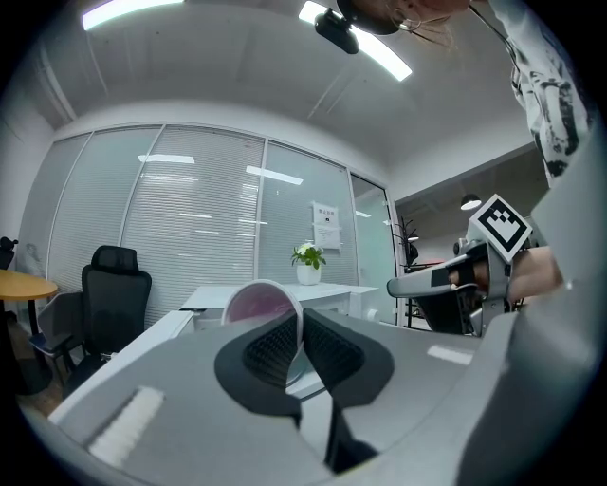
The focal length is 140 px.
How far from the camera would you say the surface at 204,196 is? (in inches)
38 inches.

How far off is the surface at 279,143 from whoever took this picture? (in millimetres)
1376 millimetres.

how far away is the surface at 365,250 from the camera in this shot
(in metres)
1.75 metres.

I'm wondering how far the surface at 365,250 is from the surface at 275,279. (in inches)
49 inches.

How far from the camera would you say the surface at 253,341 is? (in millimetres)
61 millimetres.

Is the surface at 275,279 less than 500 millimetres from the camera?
Nope.

